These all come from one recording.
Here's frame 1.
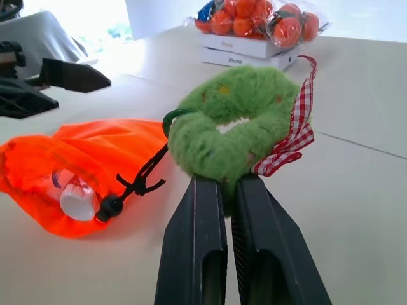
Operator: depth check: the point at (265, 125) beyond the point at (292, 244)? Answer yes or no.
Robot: yes
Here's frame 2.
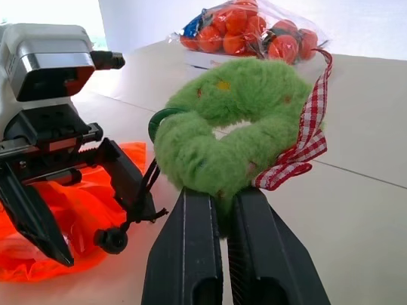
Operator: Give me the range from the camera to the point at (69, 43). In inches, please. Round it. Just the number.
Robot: 7
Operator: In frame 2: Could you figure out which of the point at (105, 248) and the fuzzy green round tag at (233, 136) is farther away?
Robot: point at (105, 248)
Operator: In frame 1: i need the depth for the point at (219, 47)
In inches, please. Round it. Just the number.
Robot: 21
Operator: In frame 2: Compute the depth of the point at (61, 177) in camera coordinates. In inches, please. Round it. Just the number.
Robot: 8
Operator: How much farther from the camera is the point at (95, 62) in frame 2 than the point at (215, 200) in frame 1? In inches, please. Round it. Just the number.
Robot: 5
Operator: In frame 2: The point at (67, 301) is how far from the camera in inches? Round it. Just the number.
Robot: 8
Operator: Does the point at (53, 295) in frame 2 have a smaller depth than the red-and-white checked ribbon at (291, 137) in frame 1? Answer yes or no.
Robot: no
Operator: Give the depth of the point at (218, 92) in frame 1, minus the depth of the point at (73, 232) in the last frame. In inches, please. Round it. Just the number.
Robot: -4
